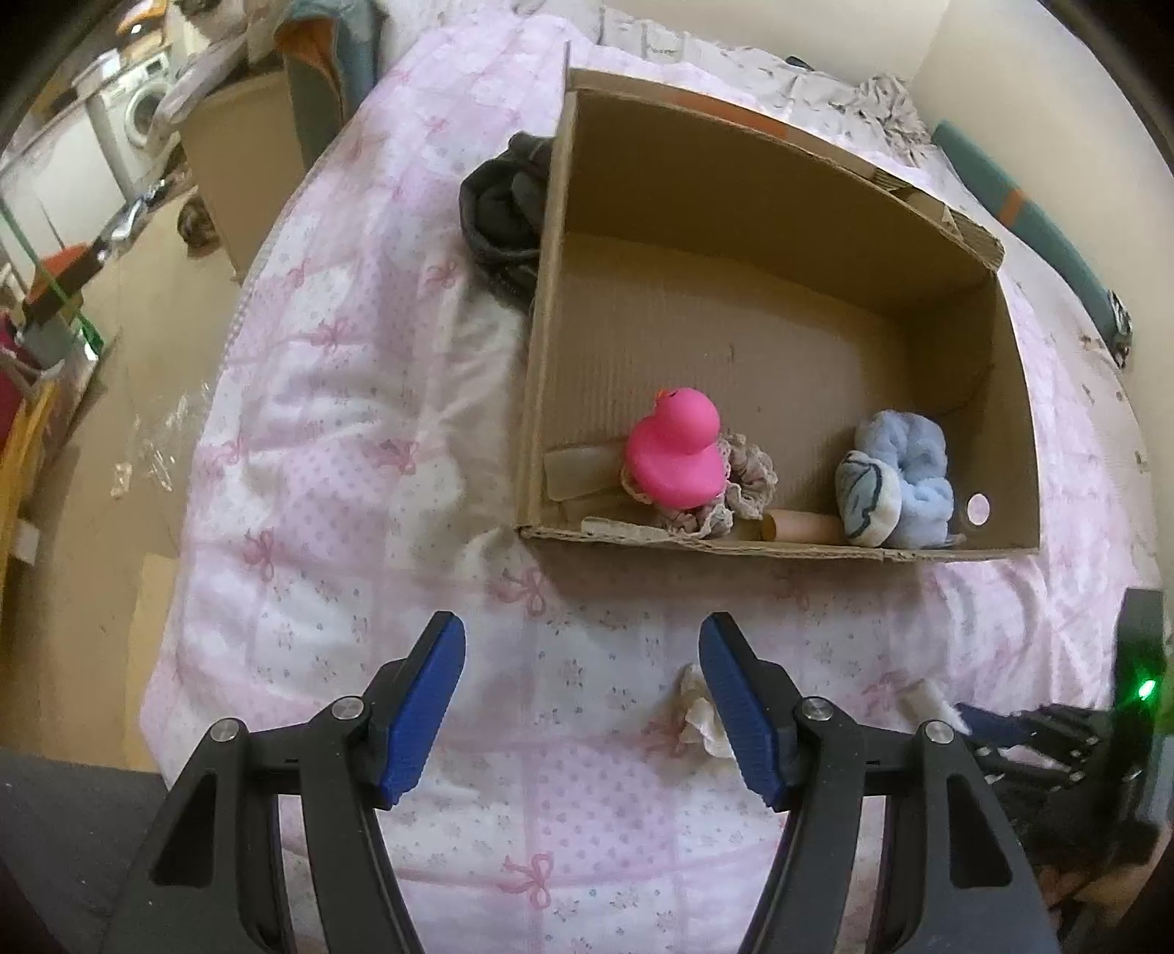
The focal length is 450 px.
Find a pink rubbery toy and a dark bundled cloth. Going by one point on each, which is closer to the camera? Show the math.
Pink rubbery toy: at (674, 459), depth: about 18.7 cm
Dark bundled cloth: at (503, 194), depth: about 23.5 cm
Compare the depths: 18.7 < 23.5
Answer: pink rubbery toy
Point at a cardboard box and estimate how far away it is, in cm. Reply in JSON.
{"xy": [723, 253], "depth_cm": 24.1}
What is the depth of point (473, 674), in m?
0.168
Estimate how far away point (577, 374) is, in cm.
22.4
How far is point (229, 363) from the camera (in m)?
0.230
